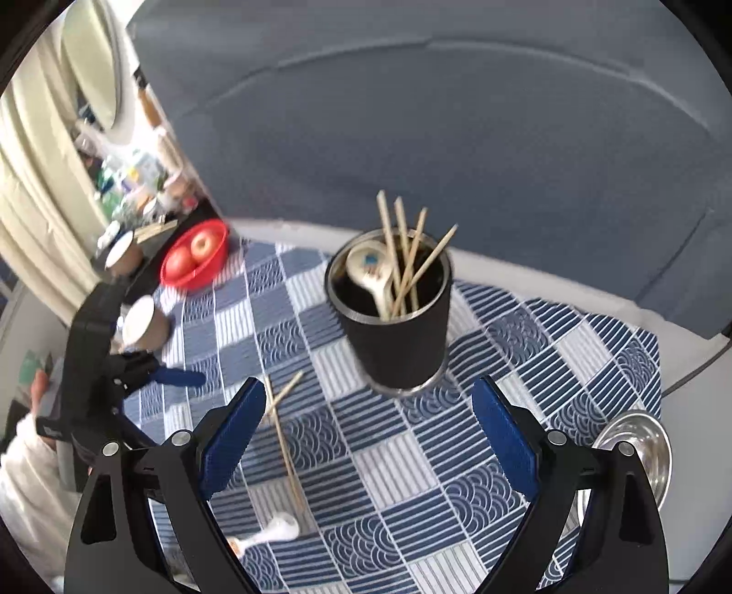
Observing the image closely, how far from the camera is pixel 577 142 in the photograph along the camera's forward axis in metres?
0.193

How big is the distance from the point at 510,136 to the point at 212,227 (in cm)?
55.7

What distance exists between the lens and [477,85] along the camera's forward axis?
0.666ft

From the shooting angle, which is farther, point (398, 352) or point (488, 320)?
point (488, 320)

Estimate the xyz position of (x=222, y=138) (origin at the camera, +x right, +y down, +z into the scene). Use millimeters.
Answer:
(-270, -313, 415)

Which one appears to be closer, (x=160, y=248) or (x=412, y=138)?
(x=412, y=138)

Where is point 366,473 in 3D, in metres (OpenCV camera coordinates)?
(0.001, 0.192, 0.278)

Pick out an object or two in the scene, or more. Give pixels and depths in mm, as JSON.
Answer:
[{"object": "paper cup", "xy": [146, 322], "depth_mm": 397}]

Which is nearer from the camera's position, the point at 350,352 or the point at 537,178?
the point at 537,178

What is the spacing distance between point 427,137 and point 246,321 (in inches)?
15.08

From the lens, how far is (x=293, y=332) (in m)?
0.407

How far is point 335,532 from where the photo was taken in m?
0.240

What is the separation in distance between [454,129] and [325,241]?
1.030ft

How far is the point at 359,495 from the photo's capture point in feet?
0.861

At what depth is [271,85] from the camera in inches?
11.41

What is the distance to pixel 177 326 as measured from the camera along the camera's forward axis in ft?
1.500

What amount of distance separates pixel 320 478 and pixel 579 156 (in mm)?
465

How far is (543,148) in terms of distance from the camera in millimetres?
222
